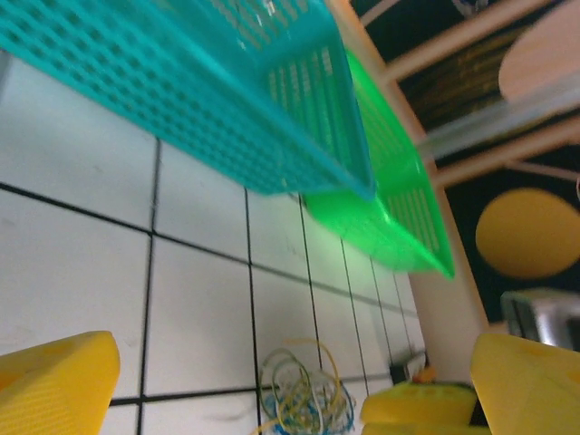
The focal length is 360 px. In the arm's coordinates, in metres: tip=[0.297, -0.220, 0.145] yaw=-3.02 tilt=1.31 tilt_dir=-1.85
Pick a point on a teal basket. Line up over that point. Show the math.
Teal basket: at (240, 82)
Spot straight below the gripper: (35, 400)
Offset right in the picture: about -0.007 m (measured in the arm's xy plane; from this camera angle, the point appears right of the landing spot)
Offset up in the picture: about 0.137 m
Picture right, in the arm's axes = (cos(yaw), sin(yaw)) = (cos(-3.02), sin(-3.02)) = (-0.993, -0.121)
Picture up, in the arm's axes = (-sin(yaw), cos(yaw)) = (0.121, -0.993)
Move = offset right * picture right + offset up * picture up = -0.007 * (-0.993, -0.121) + 0.137 * (0.121, -0.993) = (0.024, -0.135) m
Target = tip + move = (0.297, -0.220) + (0.024, -0.135) = (0.321, -0.355) m
Distance to move = sqrt(0.024^2 + (-0.135)^2) = 0.137 m
Lined up already (within 0.02 m)? 0.137 >= 0.02, so no
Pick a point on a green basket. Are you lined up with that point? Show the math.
Green basket: at (397, 227)
Spot straight below the gripper: (35, 400)
Offset right in the picture: about 0.250 m
Offset up in the picture: about 0.197 m
Picture right, in the arm's axes = (cos(yaw), sin(yaw)) = (cos(-3.02), sin(-3.02)) = (-0.993, -0.121)
Picture up, in the arm's axes = (-sin(yaw), cos(yaw)) = (0.121, -0.993)
Move = offset right * picture right + offset up * picture up = 0.250 * (-0.993, -0.121) + 0.197 * (0.121, -0.993) = (-0.224, -0.226) m
Target = tip + move = (0.297, -0.220) + (-0.224, -0.226) = (0.073, -0.446) m
Distance to move = sqrt((-0.224)^2 + (-0.226)^2) = 0.318 m
Lined up (within 0.02 m)? 0.318 >= 0.02, so no
